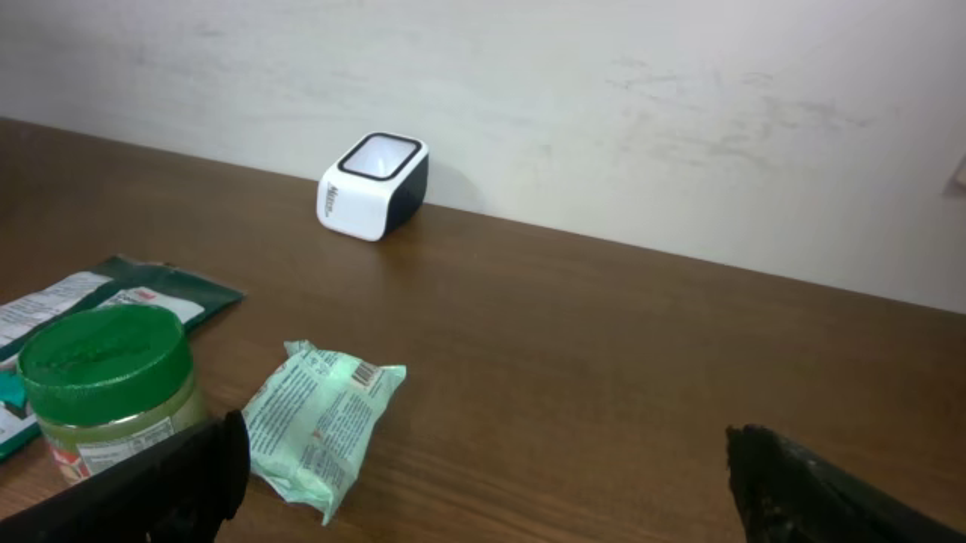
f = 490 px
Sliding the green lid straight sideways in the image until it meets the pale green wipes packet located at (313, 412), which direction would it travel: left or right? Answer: Right
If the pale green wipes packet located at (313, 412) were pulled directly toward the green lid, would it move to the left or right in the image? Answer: Left
